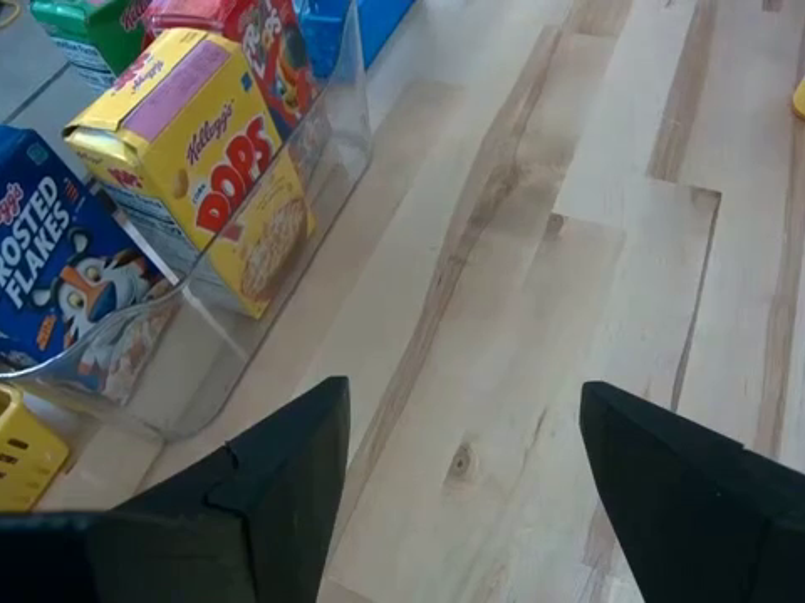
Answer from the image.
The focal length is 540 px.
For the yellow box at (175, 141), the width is 7.9 cm.
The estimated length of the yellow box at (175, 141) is 12.3 cm.
